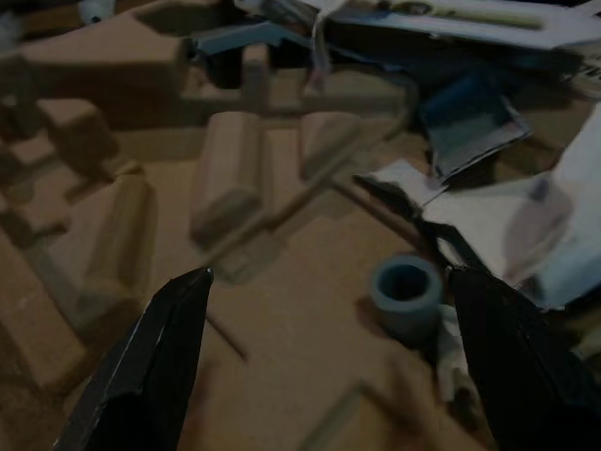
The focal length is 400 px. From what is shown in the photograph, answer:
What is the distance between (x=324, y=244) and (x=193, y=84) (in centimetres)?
13.2

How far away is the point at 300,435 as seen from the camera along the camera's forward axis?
13.8 cm

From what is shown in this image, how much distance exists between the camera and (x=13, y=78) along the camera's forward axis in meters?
0.220

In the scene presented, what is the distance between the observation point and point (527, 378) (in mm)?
71

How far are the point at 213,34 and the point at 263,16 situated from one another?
3.4 cm

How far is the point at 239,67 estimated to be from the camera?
245 millimetres

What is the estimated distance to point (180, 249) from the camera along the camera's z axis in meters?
0.181

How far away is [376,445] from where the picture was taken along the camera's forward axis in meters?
0.139

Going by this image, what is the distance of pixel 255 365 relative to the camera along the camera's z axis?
0.155m

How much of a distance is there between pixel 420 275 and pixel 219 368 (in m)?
0.088

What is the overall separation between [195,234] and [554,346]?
0.469ft

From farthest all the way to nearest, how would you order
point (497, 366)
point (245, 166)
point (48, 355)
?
point (245, 166) > point (48, 355) > point (497, 366)

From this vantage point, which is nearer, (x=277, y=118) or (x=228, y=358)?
(x=228, y=358)

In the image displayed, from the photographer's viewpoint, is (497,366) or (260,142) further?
(260,142)

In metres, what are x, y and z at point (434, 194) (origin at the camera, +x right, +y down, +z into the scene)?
(0.069, -0.016, 0.204)

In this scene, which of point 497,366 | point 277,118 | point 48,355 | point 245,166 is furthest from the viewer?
point 277,118

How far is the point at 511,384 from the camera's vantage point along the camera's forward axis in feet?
0.252

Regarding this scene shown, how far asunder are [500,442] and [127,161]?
0.704 ft

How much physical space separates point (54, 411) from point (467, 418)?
0.147m

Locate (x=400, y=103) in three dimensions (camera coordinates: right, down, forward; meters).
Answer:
(0.062, -0.076, 0.244)

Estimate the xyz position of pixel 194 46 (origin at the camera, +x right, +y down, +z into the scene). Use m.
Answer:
(-0.065, -0.110, 0.239)

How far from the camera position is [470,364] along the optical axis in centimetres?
9.5

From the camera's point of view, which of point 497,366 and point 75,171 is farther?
point 75,171
